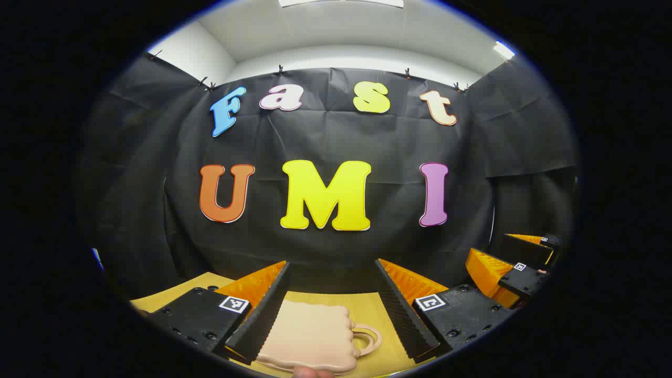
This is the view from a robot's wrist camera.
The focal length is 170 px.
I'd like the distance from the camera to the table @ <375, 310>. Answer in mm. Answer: 420 mm.
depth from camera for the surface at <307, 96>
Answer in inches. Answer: 23.1 in.
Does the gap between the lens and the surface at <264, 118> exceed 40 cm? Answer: Yes.
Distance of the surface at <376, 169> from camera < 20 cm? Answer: No.
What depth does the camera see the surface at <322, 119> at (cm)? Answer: 59.2 cm.
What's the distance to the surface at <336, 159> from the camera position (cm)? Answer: 59.3 cm.
